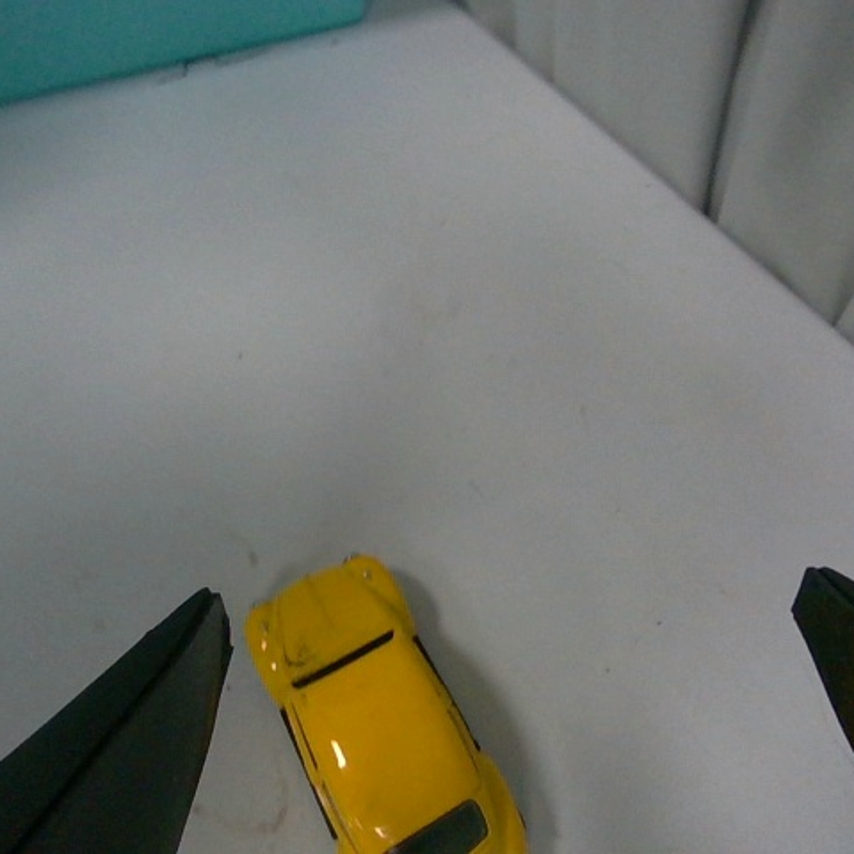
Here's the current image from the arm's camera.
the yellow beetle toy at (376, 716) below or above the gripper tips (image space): below
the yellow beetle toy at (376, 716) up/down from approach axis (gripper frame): down: 7.8 cm
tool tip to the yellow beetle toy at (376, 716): 9.1 cm
